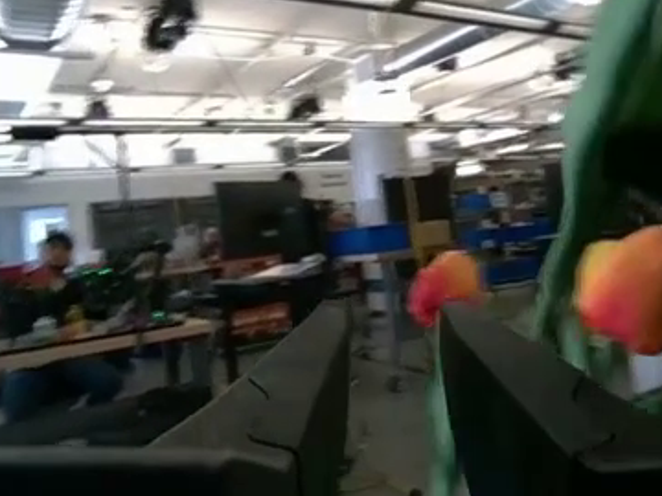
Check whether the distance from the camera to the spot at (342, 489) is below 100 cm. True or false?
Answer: false
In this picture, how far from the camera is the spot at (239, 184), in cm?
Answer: 317.8 cm
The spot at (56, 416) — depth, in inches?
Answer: 90.3 in
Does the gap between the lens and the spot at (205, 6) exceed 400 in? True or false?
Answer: false
